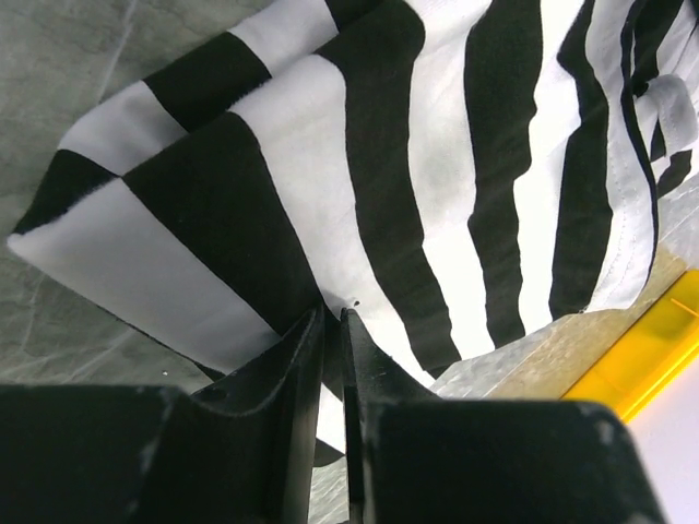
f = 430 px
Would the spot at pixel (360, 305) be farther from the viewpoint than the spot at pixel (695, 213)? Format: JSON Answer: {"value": false}
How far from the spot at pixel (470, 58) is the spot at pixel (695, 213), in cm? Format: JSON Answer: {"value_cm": 38.8}
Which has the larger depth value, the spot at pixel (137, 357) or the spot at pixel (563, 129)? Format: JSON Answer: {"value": "spot at pixel (563, 129)"}
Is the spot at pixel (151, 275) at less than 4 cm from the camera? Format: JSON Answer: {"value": false}
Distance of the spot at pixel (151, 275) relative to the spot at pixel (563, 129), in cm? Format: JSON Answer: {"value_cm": 13.4}
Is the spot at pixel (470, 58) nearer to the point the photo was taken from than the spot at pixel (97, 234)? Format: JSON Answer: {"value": false}
